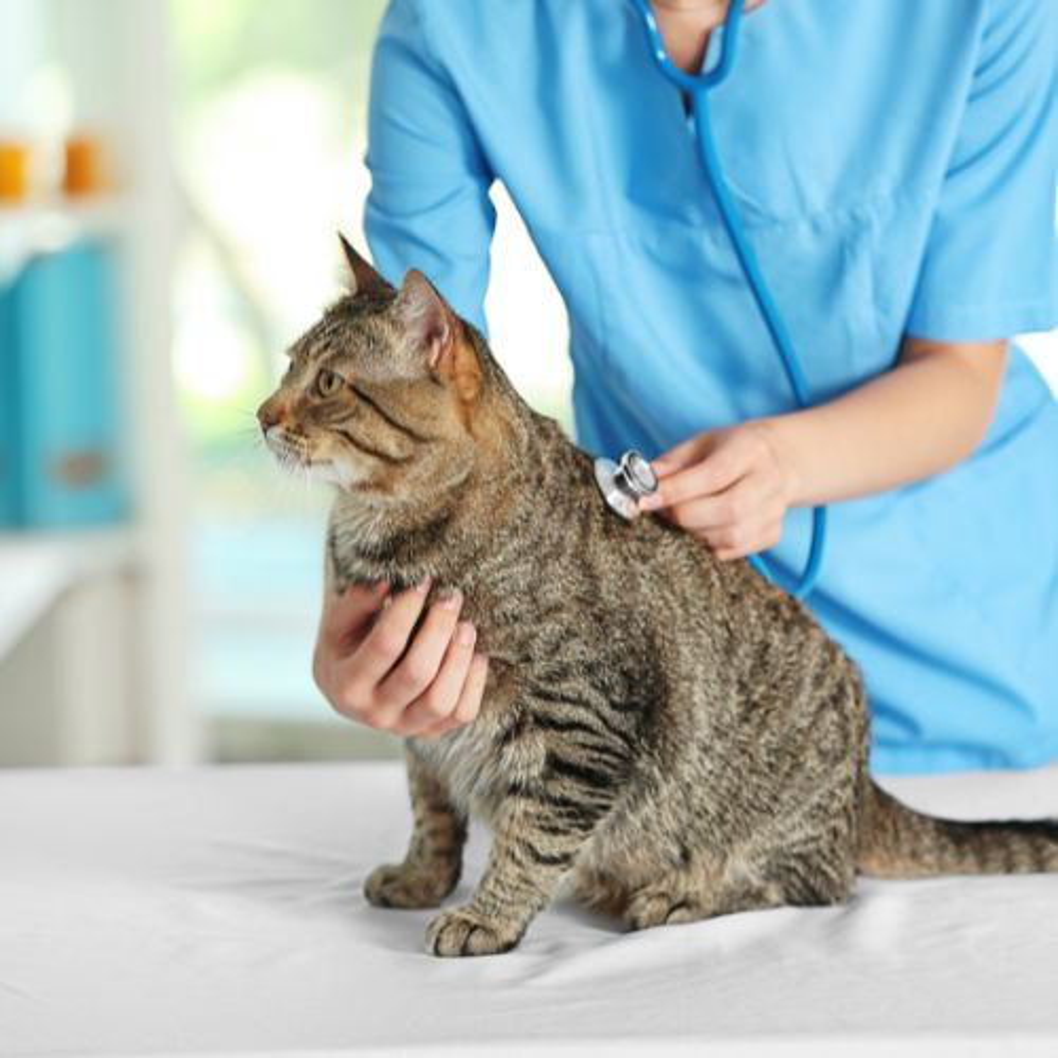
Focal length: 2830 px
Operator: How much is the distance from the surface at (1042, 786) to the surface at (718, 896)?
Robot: Roughly 0.35 m
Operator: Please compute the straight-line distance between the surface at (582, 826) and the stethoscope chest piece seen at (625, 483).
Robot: Roughly 0.22 m
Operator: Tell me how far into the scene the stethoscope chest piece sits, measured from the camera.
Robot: Roughly 1.77 m
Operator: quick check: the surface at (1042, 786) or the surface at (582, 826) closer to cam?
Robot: The surface at (582, 826)
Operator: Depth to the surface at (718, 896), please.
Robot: Roughly 1.77 m
